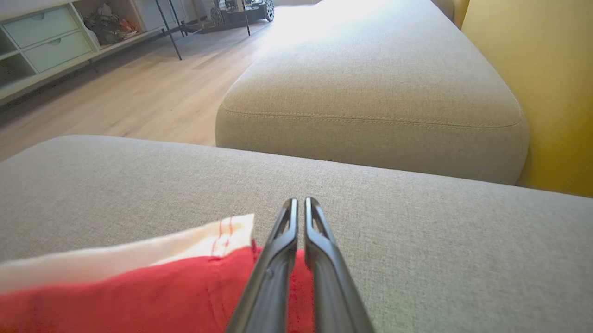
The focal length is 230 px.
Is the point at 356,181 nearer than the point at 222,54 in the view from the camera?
Yes

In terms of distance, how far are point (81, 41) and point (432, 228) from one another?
2.399m

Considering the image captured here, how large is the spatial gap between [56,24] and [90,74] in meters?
0.471

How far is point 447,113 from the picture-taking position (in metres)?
0.386

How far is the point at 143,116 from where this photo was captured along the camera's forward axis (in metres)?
1.245

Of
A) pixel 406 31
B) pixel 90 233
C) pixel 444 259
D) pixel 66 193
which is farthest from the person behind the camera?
pixel 406 31

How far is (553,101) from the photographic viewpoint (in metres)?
0.320

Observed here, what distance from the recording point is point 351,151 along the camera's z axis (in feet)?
1.408

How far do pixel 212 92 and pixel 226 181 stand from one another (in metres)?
1.288

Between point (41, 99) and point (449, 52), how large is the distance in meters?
2.506

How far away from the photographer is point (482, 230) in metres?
0.186

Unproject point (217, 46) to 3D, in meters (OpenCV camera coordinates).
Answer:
(-0.711, -1.081, 2.059)

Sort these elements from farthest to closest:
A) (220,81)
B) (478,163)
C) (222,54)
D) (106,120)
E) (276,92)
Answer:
(222,54), (220,81), (106,120), (276,92), (478,163)

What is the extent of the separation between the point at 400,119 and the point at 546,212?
240 millimetres

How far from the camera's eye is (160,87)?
150.5 centimetres

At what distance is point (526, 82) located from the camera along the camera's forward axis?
0.392 metres

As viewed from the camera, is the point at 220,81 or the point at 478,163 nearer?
the point at 478,163

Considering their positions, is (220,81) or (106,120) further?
(220,81)

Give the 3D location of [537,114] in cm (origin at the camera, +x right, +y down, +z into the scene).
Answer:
(38.3, -8.4, 35.1)

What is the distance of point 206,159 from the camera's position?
288 mm

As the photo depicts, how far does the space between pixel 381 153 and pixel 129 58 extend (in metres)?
2.529

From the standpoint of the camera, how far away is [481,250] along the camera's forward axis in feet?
0.564

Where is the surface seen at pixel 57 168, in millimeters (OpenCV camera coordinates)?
(-328, 3, 304)
